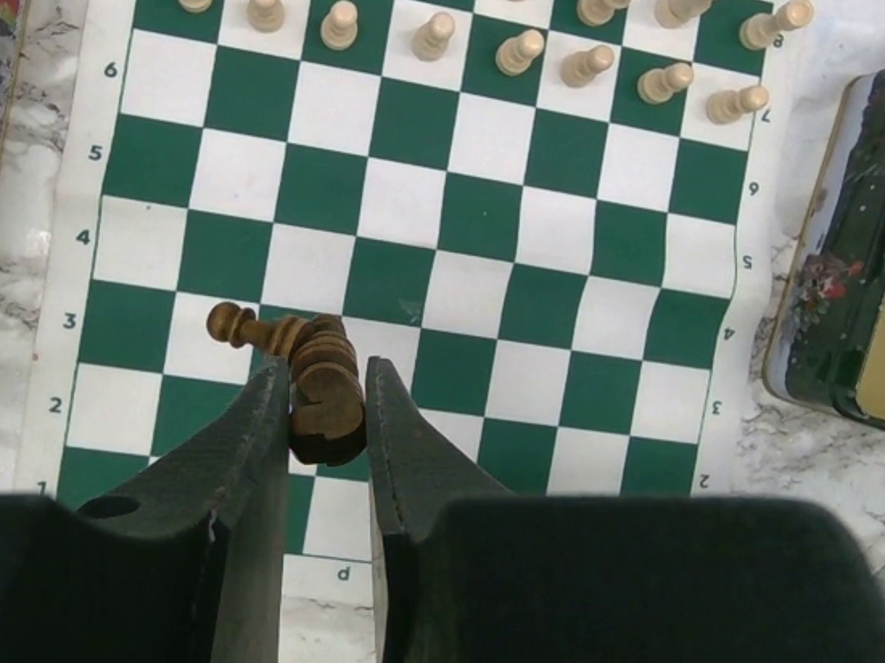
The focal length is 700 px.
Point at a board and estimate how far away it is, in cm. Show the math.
Location: (520, 219)
Edges: (62, 173), (766, 261)
Size in pixels = √((766 − 62)² + (261 − 173)²) = 709 px
Actual size ≈ 33.2 cm
Depth = focal length × actual size / size in pixels = 700 × 33.2 / 709 = 32.8 cm
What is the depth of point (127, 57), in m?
0.300
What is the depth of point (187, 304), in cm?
30.7
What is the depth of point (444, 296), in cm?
32.1
